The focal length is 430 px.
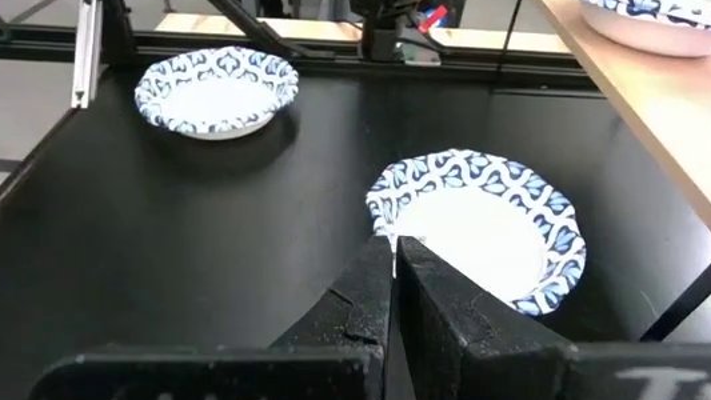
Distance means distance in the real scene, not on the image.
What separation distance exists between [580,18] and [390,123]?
227mm

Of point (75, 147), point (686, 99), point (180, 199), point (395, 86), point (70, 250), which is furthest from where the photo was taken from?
point (395, 86)

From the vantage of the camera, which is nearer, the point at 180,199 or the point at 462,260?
the point at 462,260

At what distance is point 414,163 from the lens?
16.18 inches

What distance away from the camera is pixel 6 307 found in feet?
1.076

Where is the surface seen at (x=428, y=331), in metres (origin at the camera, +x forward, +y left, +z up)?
(0.076, -0.013, -0.023)

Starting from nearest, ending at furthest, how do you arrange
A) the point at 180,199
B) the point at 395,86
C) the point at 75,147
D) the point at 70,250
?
the point at 70,250 → the point at 180,199 → the point at 75,147 → the point at 395,86

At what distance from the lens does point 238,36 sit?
2.109 ft

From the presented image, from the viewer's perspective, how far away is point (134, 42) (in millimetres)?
600

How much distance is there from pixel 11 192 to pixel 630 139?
0.681 metres

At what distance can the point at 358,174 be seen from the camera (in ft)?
1.492

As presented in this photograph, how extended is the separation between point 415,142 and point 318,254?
19.7 centimetres

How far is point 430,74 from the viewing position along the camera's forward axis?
2.012ft

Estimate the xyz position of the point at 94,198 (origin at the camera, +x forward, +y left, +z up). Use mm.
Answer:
(415, 249, 2)

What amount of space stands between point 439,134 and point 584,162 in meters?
0.167

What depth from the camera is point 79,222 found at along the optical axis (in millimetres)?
392

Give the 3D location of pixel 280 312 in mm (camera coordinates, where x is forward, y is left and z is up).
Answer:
(334, 57, -85)

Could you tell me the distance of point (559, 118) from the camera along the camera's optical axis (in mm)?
556

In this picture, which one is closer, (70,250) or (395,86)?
(70,250)

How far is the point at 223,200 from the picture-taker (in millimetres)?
419

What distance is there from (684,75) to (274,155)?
37.9 cm

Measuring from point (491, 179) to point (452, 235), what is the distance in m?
0.072

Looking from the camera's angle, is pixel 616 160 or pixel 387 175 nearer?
pixel 387 175
